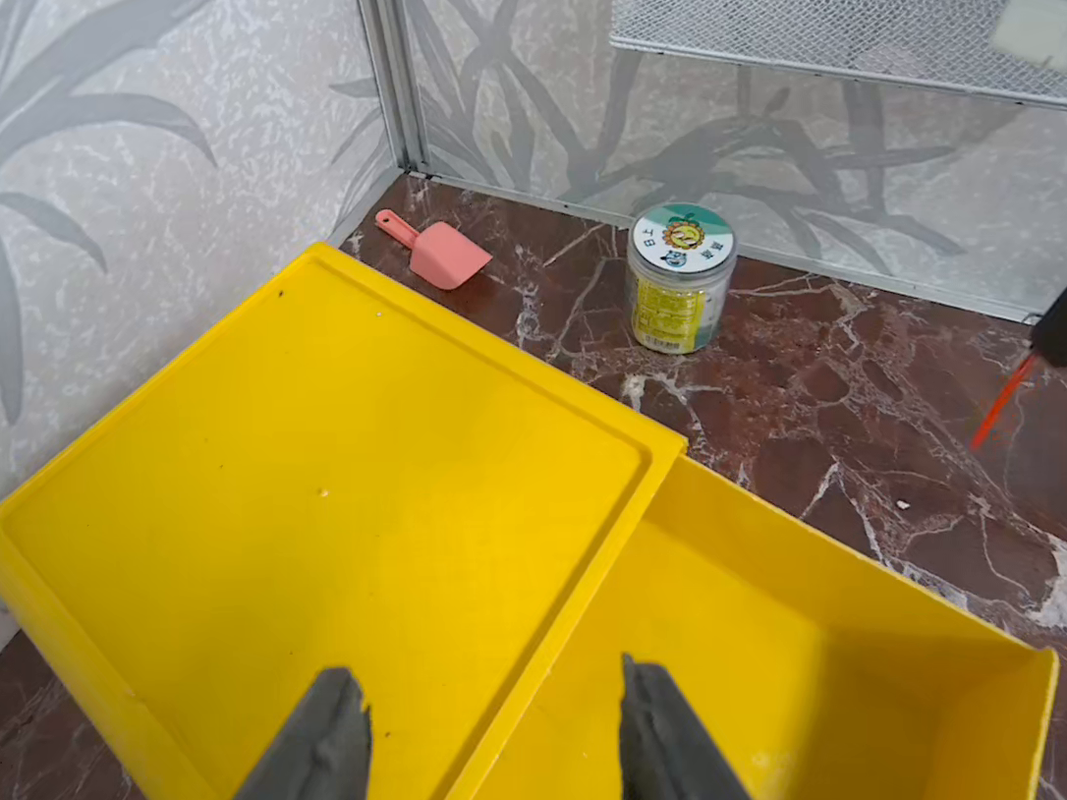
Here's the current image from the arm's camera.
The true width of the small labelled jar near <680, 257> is 8 centimeters.
